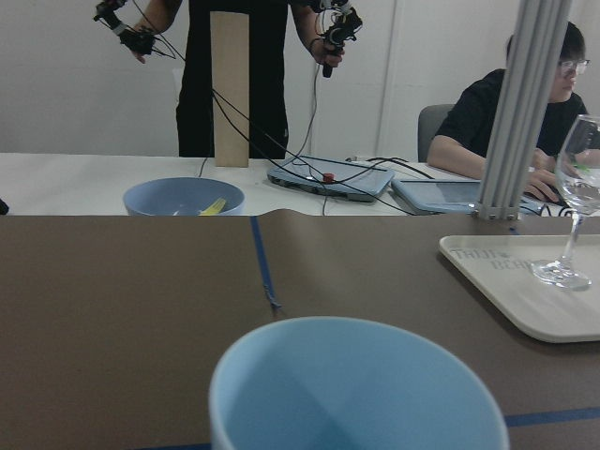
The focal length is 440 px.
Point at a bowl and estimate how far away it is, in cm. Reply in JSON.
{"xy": [186, 196], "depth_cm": 80.6}
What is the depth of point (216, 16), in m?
1.07
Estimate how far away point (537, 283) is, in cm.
52.9
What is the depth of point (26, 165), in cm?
110.3
